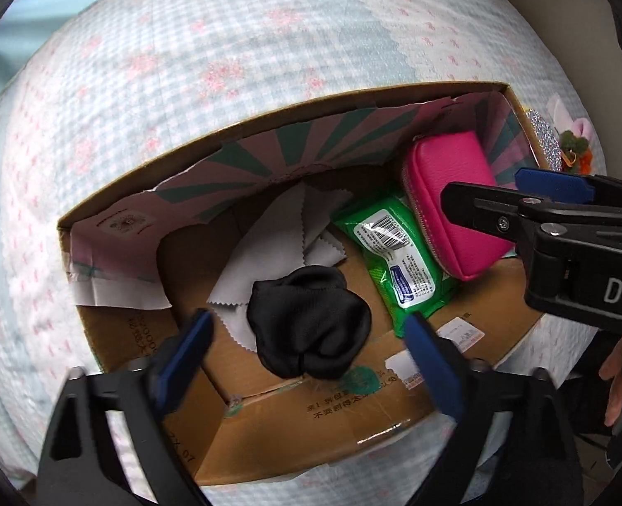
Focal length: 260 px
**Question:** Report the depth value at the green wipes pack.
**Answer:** approx. 172 millimeters

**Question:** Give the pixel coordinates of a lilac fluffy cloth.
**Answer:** lilac fluffy cloth not visible

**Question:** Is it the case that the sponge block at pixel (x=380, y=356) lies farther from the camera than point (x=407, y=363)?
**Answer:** not in this picture

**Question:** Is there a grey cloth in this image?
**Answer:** yes

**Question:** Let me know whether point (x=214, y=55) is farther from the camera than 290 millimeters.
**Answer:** no

